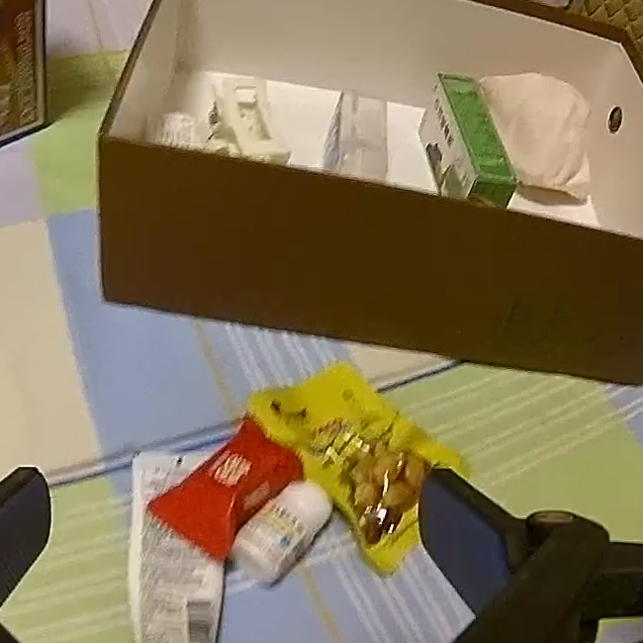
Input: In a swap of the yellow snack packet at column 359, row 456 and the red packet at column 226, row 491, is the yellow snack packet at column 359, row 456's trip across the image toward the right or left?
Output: left
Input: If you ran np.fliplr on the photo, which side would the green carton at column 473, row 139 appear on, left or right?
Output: left
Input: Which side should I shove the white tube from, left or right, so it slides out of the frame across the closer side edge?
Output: right
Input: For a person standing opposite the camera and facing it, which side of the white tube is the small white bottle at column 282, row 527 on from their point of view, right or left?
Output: left
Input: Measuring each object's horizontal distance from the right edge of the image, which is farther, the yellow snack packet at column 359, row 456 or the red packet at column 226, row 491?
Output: the red packet
